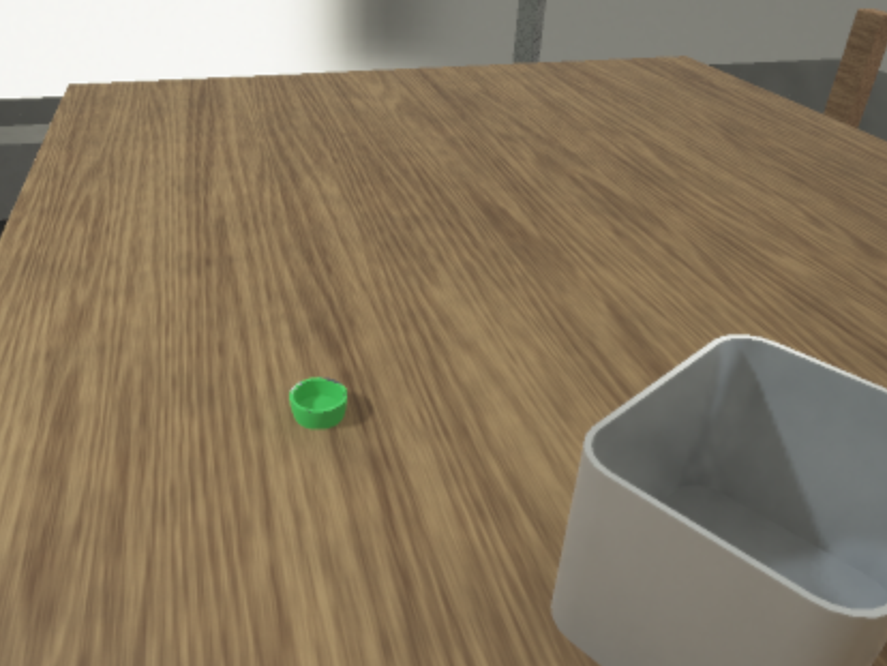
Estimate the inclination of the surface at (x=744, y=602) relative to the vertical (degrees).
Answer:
About 0°.
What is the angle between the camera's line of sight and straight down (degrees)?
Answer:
About 58°.
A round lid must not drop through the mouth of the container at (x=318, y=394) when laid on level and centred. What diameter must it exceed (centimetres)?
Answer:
About 3.4 cm.
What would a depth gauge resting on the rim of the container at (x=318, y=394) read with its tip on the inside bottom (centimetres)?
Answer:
About 1.3 cm.
